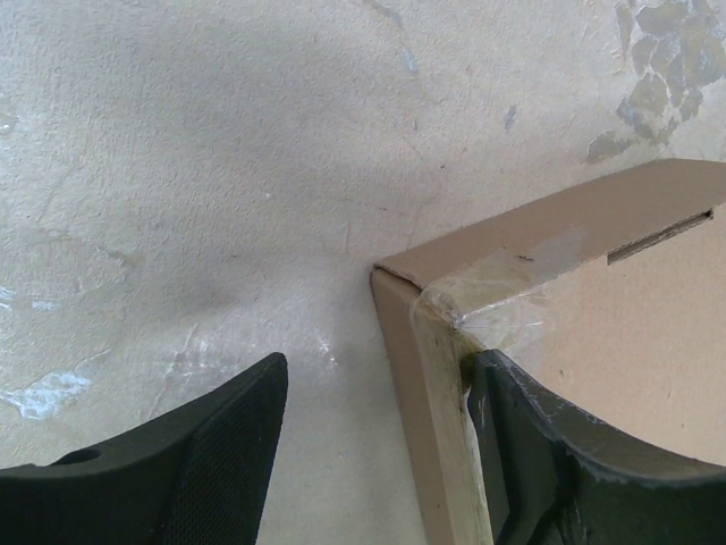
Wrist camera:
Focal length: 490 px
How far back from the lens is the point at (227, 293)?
~17.2 cm
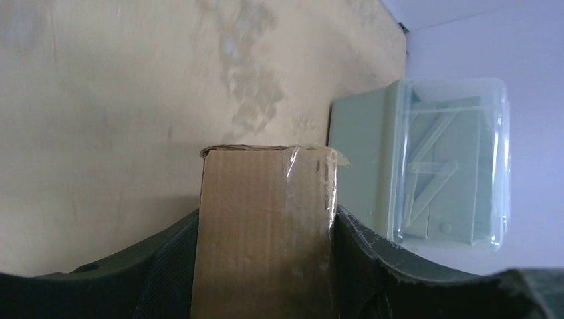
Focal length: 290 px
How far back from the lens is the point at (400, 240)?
~33.7 cm
